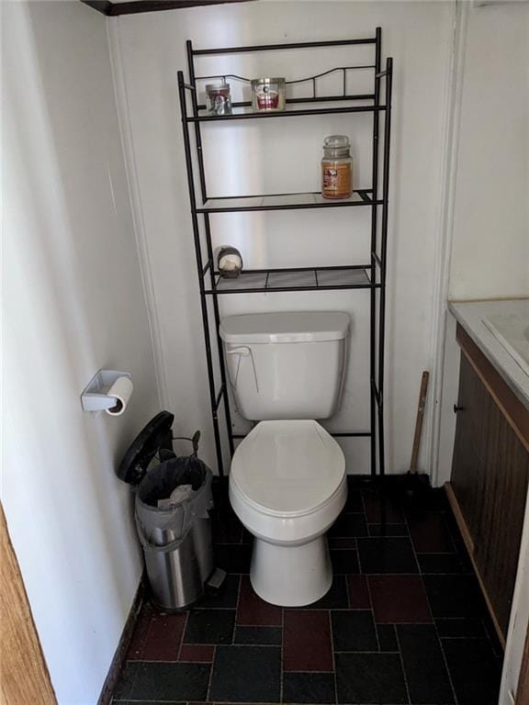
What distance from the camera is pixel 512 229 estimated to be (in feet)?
6.33

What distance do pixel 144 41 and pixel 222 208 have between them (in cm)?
60

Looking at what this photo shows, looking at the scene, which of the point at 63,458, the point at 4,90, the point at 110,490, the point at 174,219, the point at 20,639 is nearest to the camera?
the point at 20,639

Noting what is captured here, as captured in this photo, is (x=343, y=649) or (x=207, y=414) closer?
(x=343, y=649)

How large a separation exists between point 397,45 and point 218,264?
0.92 metres

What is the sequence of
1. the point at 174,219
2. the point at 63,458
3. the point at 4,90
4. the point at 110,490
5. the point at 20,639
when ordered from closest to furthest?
the point at 20,639, the point at 4,90, the point at 63,458, the point at 110,490, the point at 174,219

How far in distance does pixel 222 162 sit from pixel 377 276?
0.69 meters

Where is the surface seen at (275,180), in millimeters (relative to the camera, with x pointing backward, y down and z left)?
(-1999, -603, -37)

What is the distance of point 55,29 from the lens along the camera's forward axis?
4.73ft

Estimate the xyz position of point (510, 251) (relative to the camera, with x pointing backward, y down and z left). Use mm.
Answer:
(-1958, -348, -843)

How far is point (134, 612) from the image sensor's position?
6.23 feet

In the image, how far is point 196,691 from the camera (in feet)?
5.46

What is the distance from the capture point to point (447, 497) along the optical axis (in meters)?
2.29

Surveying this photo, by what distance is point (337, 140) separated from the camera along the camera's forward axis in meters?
1.87

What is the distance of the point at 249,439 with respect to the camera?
2.03 metres

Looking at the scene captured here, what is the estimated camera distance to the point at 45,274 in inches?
52.8

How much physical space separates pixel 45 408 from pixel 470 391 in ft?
4.46

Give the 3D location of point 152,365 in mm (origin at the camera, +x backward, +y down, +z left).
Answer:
(-2236, 52, 437)

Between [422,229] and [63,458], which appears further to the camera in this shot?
[422,229]

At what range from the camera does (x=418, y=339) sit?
2.19m

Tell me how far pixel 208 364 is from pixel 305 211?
648 mm

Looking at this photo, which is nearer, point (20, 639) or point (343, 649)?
point (20, 639)

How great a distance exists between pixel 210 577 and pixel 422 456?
1.00m
